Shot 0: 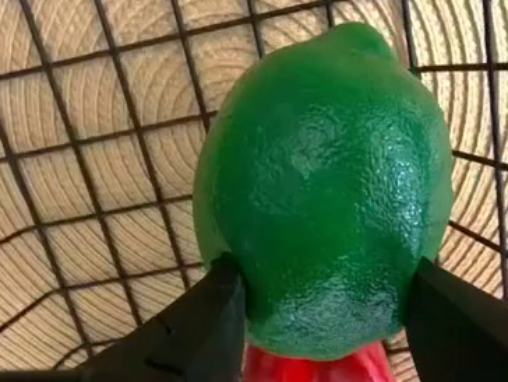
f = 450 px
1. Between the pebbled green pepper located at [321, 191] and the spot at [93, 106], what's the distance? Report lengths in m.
0.116
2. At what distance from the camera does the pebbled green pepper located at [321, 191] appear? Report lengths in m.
0.089
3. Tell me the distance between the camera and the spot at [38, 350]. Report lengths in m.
0.212
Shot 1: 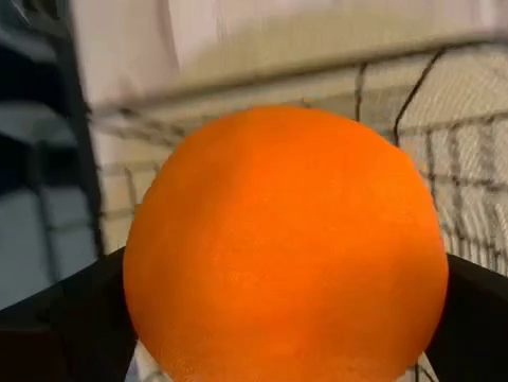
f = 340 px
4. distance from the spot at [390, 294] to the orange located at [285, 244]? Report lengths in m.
0.023
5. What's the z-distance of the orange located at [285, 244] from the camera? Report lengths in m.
0.067
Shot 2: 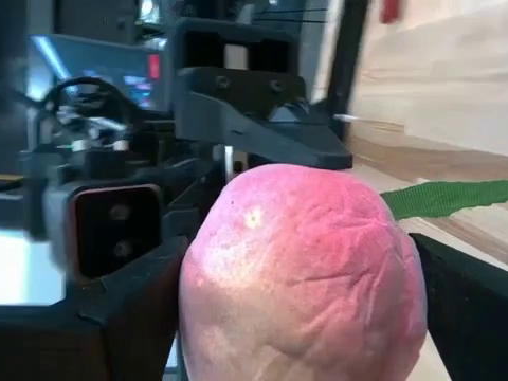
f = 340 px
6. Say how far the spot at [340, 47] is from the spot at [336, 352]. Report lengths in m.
0.626
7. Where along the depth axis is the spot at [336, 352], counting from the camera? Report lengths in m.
0.073
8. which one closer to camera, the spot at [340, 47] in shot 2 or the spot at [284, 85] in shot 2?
spot at [284, 85] in shot 2
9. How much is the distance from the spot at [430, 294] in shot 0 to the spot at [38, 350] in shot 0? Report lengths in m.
0.192
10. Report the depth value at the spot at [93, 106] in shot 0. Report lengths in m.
0.174
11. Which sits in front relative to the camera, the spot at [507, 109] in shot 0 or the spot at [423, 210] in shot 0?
spot at [423, 210] in shot 0
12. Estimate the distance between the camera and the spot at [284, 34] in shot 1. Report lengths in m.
0.248
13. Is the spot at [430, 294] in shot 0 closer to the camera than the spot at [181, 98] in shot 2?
yes
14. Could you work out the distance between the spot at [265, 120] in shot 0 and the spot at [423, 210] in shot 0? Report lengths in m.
0.037
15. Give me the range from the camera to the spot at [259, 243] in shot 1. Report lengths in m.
0.067
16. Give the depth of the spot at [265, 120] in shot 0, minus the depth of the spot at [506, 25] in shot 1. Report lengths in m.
-0.122
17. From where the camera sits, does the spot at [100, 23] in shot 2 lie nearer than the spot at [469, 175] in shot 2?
no
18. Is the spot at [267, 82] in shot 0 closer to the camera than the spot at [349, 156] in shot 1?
no
